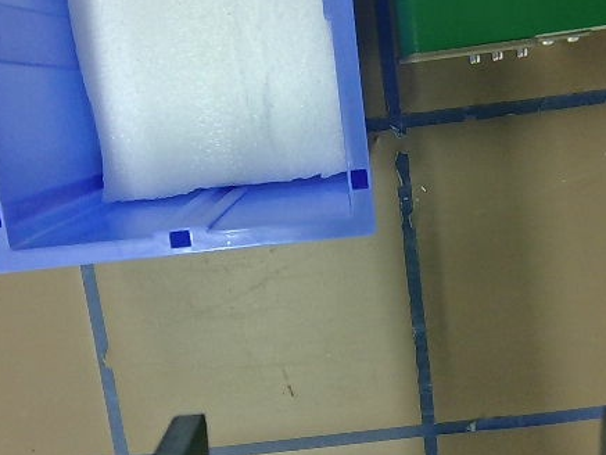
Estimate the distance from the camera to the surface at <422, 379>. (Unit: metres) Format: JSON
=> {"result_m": 0.49}
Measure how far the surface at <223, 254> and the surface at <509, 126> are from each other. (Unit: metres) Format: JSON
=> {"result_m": 0.23}
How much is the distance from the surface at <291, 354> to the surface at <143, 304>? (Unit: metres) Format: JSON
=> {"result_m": 0.12}
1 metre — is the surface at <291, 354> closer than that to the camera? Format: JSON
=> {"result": true}
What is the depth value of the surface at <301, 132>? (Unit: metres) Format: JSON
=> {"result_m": 0.41}
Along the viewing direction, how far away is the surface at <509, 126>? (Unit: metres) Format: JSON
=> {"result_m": 0.45}
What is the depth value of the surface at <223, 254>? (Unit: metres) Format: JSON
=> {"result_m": 0.48}
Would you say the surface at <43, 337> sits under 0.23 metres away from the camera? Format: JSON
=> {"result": false}
